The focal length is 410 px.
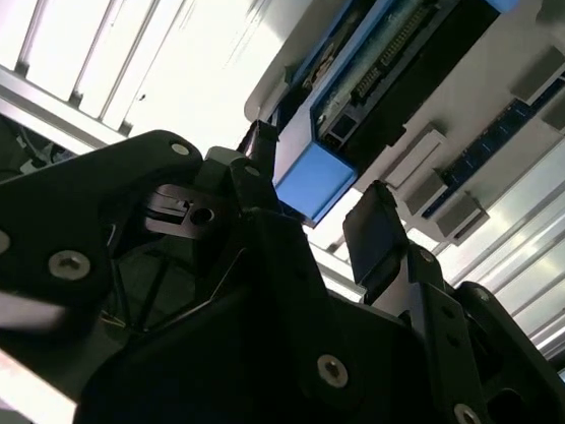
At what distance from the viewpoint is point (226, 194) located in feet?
0.35

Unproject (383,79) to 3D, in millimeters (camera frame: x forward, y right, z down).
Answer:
(133, 34, -44)

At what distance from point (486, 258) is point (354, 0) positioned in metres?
0.26

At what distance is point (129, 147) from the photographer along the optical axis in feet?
0.31

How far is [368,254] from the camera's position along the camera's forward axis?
133 millimetres

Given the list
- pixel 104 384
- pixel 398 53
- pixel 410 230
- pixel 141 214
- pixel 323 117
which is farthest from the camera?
pixel 410 230

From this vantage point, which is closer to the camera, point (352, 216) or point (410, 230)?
point (352, 216)

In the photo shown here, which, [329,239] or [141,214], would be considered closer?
[141,214]

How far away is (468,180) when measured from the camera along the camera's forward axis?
28.7cm

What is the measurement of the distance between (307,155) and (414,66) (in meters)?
0.05

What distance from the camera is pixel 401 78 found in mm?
133

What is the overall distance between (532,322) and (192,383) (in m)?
0.45

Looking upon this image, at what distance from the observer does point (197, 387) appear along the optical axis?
6.2cm

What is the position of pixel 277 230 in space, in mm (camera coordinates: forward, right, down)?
(89, -1, 4)

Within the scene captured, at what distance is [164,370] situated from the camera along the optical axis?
6.2 centimetres

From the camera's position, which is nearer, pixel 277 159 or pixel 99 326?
pixel 99 326

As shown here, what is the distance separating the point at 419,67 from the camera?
0.429 ft

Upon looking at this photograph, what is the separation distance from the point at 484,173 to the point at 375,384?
28.5cm

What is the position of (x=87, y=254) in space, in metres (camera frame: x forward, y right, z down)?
(0.066, -0.032, 0.007)

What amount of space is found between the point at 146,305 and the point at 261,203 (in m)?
1.27

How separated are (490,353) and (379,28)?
11.7 cm

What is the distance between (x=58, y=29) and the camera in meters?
0.27

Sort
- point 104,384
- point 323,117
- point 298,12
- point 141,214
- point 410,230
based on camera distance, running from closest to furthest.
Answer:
point 104,384 < point 141,214 < point 323,117 < point 298,12 < point 410,230
